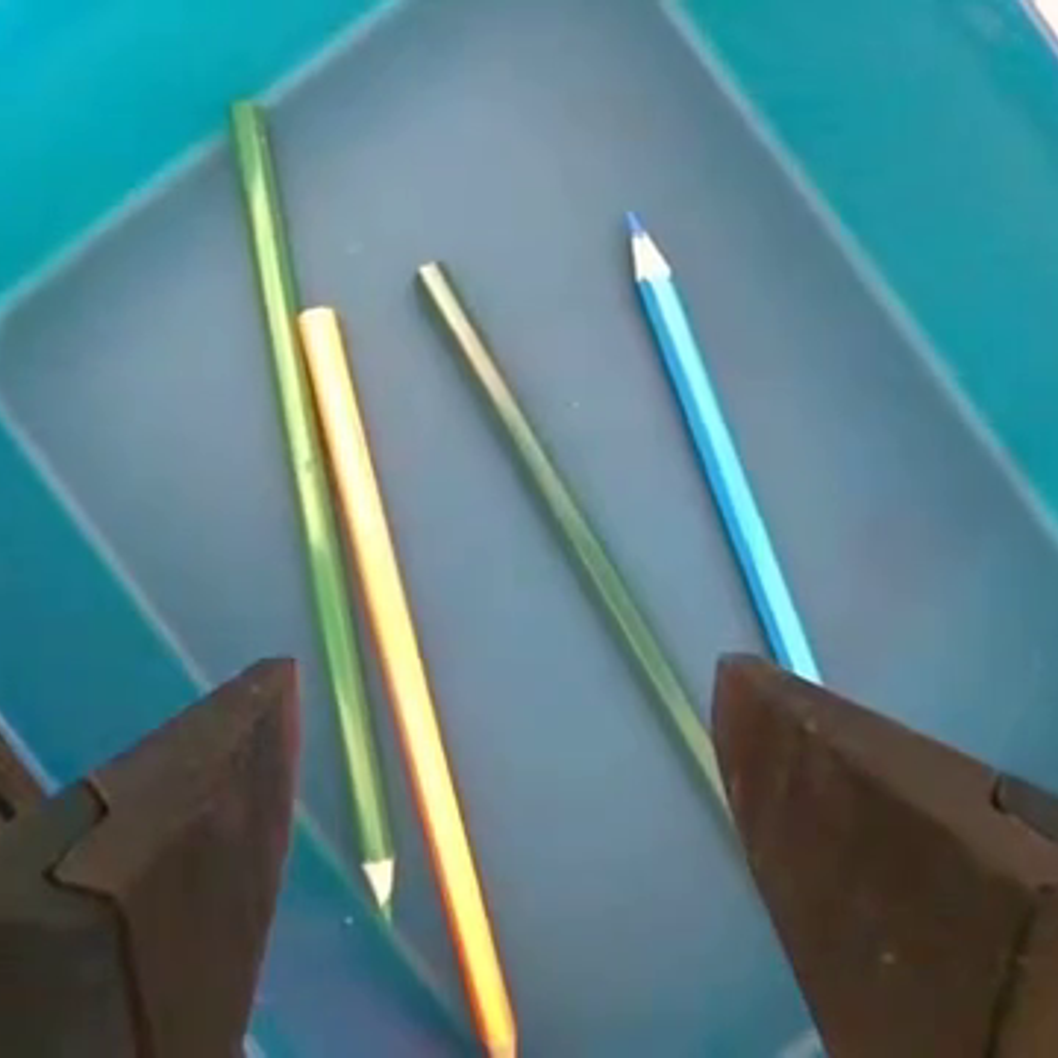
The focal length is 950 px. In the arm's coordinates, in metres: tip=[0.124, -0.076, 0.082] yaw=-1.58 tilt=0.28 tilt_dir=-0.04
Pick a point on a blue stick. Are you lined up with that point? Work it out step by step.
Blue stick: pixel (662, 304)
Spot straight below the gripper: (469, 594)
Error right in the picture ≈ 0.040 m
Error up in the picture ≈ 0.061 m
Picture right, in the arm's axes = (cos(yaw), sin(yaw)) = (cos(-1.58), sin(-1.58)) = (-0.009, -1.000)
Picture up, in the arm's axes = (-sin(yaw), cos(yaw)) = (1.000, -0.009)
Move = error right · picture right + error up · picture up = 0.040 · (-0.009, -1.000) + 0.061 · (1.000, -0.009) = (0.061, -0.041) m
New position = tip + move = (0.124, -0.076) + (0.061, -0.041) = (0.185, -0.117) m
Length of the move = √(0.061² + (-0.041)²) = 0.073 m
Lined up (within 0.02 m)? 0.073 ≥ 0.02, so no
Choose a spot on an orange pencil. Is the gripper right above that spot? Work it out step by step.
Orange pencil: pixel (321, 348)
Spot straight below the gripper: (469, 594)
Error right in the picture ≈ -0.031 m
Error up in the picture ≈ 0.053 m
Picture right, in the arm's axes = (cos(yaw), sin(yaw)) = (cos(-1.58), sin(-1.58)) = (-0.009, -1.000)
Picture up, in the arm's axes = (-sin(yaw), cos(yaw)) = (1.000, -0.009)
Move = error right · picture right + error up · picture up = -0.031 · (-0.009, -1.000) + 0.053 · (1.000, -0.009) = (0.053, 0.031) m
New position = tip + move = (0.124, -0.076) + (0.053, 0.031) = (0.177, -0.045) m
Length of the move = √(0.053² + 0.031²) = 0.061 m
Lined up (within 0.02 m)? 0.061 ≥ 0.02, so no
